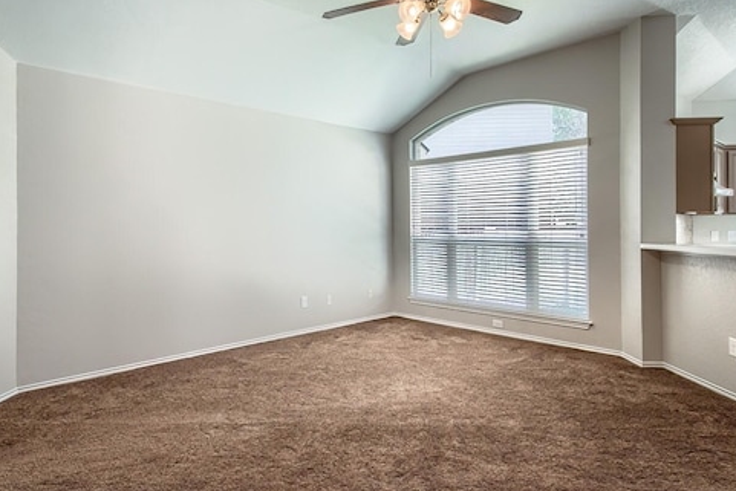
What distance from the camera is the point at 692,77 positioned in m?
4.97

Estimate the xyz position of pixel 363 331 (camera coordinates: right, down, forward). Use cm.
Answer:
(-7, 100, 523)

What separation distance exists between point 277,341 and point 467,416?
241 cm

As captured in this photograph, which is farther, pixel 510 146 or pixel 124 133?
pixel 510 146

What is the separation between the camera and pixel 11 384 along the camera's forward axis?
3113mm

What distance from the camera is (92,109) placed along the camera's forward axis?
3390 millimetres

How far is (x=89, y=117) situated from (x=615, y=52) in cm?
480

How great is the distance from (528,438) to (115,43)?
4009mm

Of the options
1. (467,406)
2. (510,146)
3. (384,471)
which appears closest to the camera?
(384,471)

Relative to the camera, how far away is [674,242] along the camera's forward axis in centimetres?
400

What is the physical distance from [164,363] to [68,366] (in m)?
0.76

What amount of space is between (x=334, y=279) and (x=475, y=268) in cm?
173

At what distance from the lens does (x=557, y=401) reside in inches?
127

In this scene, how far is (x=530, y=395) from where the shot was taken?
3.33 meters

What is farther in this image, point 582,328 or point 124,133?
point 582,328

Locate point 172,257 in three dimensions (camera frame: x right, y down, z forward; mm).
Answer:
(-1841, 107, 3942)

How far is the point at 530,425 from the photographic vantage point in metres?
2.83

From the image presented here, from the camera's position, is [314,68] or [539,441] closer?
[539,441]

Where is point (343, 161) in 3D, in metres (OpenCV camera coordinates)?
(-0.33, -1.09, 5.48)

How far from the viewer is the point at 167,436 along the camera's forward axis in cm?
256

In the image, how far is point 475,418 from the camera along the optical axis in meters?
2.91

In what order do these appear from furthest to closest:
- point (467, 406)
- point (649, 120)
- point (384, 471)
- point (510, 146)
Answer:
point (510, 146)
point (649, 120)
point (467, 406)
point (384, 471)

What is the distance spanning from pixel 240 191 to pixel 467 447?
317 centimetres
